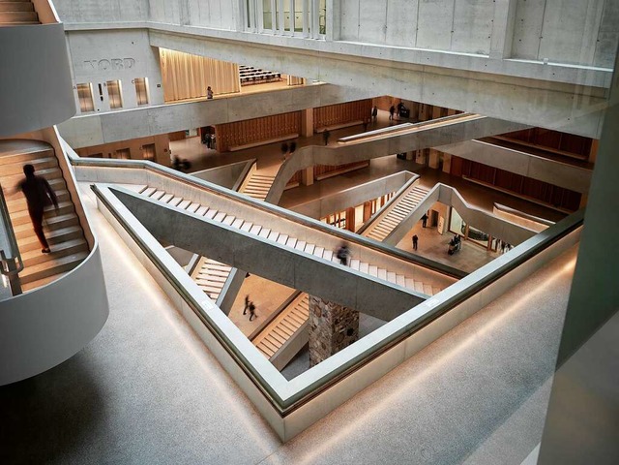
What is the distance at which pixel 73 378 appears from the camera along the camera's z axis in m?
6.05

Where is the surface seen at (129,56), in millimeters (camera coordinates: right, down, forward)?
(-6656, -6477, 18359)

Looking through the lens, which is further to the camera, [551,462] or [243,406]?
[243,406]

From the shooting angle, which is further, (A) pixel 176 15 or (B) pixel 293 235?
(A) pixel 176 15

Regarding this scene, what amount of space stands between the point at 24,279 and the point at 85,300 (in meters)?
0.67

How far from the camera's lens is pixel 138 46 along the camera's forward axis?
728 inches

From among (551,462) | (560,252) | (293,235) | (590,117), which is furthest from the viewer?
(293,235)

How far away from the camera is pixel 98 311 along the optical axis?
17.9 feet

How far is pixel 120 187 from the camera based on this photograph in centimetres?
1201

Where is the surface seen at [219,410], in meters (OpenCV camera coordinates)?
(-0.99, 1.94, 5.43)

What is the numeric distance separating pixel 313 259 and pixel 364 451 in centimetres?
623

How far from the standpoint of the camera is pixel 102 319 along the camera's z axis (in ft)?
18.2

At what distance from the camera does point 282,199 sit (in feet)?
74.9

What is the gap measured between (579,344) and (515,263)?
6.61m

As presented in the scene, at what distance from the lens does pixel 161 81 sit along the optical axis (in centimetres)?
1927

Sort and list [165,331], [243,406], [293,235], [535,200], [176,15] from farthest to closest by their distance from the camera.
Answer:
1. [535,200]
2. [176,15]
3. [293,235]
4. [165,331]
5. [243,406]

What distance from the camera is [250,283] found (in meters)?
18.7

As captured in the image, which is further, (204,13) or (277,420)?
(204,13)

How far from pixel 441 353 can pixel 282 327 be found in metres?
11.3

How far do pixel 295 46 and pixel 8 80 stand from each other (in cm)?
808

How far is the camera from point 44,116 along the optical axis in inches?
189

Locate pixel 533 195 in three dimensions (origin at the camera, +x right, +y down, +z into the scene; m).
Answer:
(8.91, -1.48, 19.80)

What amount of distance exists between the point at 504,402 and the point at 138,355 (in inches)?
174
